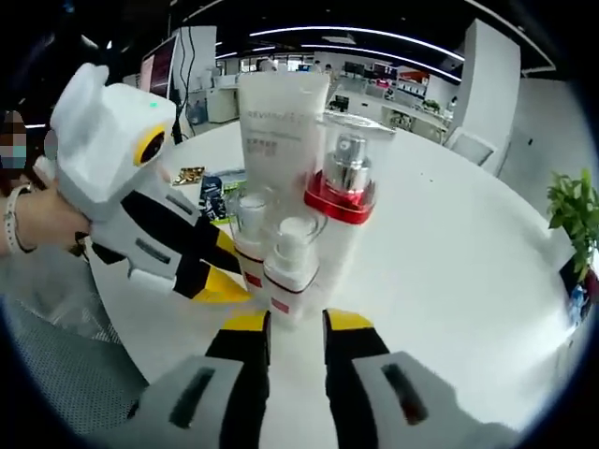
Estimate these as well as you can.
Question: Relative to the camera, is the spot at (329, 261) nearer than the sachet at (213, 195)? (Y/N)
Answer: Y

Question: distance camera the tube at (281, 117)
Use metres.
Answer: 0.097

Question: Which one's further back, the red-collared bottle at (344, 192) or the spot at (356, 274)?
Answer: spot at (356, 274)

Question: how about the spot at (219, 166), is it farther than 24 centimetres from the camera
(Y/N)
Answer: Y

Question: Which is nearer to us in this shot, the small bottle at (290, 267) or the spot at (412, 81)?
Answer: small bottle at (290, 267)

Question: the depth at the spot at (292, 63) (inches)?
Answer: 159.5

